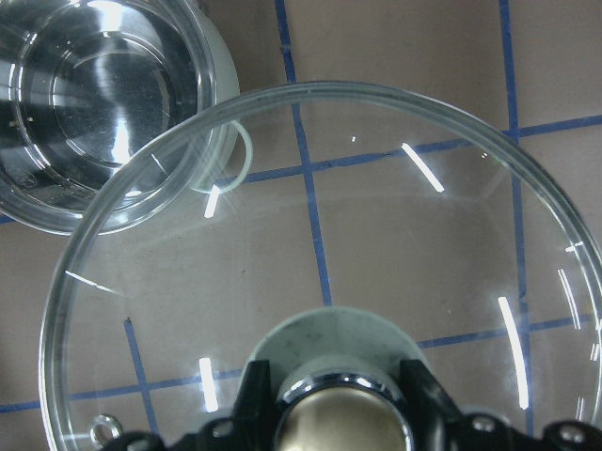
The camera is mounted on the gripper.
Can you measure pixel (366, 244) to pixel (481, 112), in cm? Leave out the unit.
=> 19.7
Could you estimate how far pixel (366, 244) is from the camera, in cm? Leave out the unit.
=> 51.3
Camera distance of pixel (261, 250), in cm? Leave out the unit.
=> 51.3
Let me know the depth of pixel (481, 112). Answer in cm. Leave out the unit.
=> 48.6
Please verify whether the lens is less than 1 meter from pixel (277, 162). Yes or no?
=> yes
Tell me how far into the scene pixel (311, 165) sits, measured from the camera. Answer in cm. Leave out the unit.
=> 49.5
